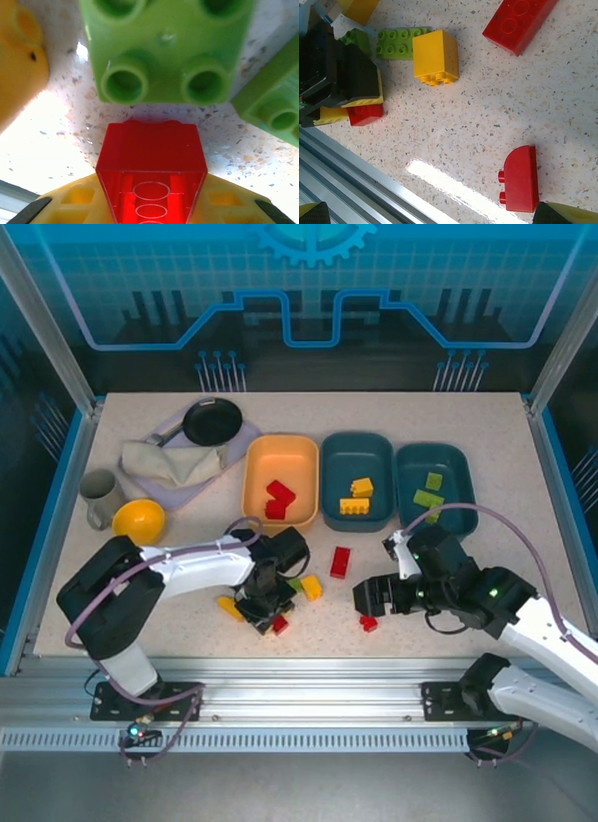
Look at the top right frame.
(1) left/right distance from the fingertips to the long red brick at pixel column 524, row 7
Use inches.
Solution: Right 2.9 in.
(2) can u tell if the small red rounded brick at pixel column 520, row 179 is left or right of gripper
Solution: Right.
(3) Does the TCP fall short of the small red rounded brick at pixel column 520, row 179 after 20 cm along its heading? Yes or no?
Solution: No.
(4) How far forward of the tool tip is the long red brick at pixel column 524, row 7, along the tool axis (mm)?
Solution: 151 mm.
